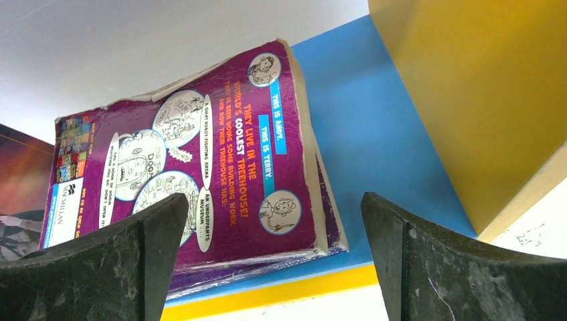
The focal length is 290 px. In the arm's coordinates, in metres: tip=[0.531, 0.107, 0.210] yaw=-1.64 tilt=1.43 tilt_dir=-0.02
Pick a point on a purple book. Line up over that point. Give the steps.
Purple book: pixel (209, 138)
Going straight down, the gripper lands at: (273, 199)
Offset right in the image ≈ -0.040 m
Offset up in the image ≈ 0.044 m
Image right, in the arm's axes = (cos(yaw), sin(yaw)) = (cos(-1.64), sin(-1.64)) = (-0.069, -0.998)
Image up, in the arm's axes = (-sin(yaw), cos(yaw)) = (0.998, -0.069)
Move = offset right × image right + offset up × image up = -0.040 × (-0.069, -0.998) + 0.044 × (0.998, -0.069) = (0.047, 0.037) m
Goal = tip + move = (0.531, 0.107) + (0.047, 0.037) = (0.578, 0.144) m
Distance to move = √(0.047² + 0.037²) = 0.060 m
Lined up to begin with (within 0.02 m)? 0.060 ≥ 0.02, so no
